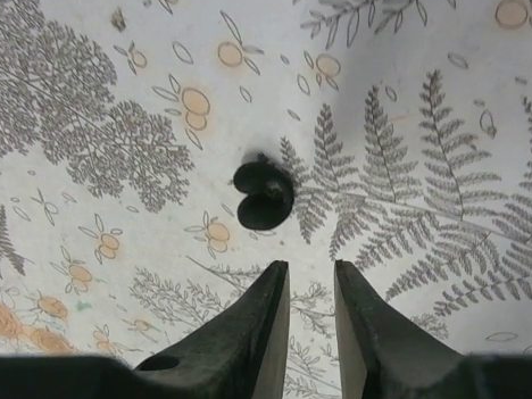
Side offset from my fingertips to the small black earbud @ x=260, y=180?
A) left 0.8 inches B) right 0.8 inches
A) left 0.8 inches
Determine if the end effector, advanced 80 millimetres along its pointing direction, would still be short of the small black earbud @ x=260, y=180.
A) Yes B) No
B) No
